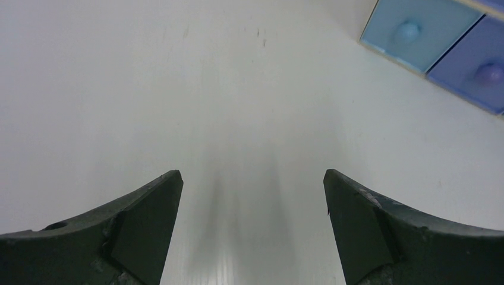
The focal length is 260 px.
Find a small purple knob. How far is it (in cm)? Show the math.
Location: (488, 76)
Edge pixels: (489, 63), (489, 85)
Span in pixels = 85 - 63 = 22 px
True span ≈ 1.8 cm
Depth = focal length × true span / span in pixels = 260 × 1.8 / 22 = 21.3 cm
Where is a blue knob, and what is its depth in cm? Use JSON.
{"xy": [408, 31], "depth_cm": 22.7}
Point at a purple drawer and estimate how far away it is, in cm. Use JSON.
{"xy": [468, 72], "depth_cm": 22.9}
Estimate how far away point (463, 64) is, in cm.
22.6
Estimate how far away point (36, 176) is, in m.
0.231
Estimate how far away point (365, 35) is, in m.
0.263
